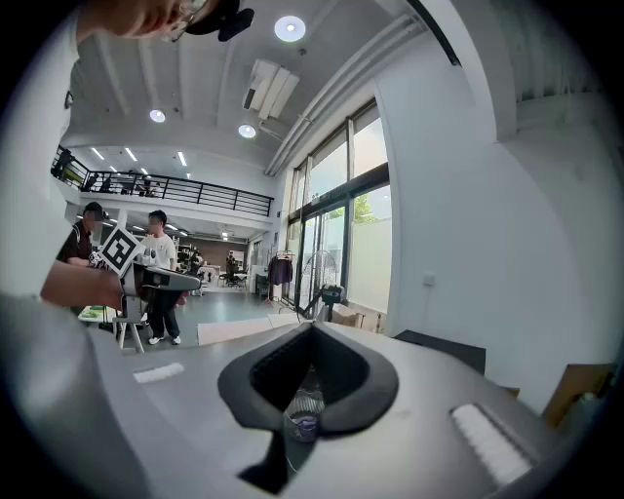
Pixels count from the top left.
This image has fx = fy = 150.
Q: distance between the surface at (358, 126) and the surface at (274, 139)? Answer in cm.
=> ~323.6 centimeters.
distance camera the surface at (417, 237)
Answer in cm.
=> ~119.1 centimeters.
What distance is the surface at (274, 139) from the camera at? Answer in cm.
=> ~438.7 centimeters.
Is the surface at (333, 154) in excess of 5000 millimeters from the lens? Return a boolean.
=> False
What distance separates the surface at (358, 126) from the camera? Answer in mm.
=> ~2426 millimeters.
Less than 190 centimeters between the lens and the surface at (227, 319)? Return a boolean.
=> False
